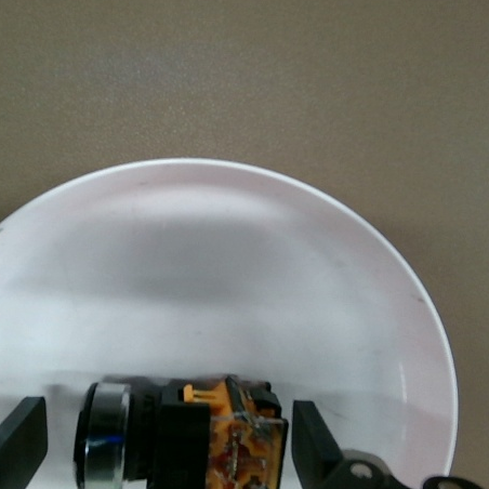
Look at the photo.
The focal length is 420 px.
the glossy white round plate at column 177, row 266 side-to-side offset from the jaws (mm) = right by 3
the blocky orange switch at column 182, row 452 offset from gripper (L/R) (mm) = right by 5
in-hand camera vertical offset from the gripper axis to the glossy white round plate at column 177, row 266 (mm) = up by 58
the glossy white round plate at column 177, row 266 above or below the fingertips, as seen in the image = above
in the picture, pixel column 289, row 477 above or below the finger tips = below
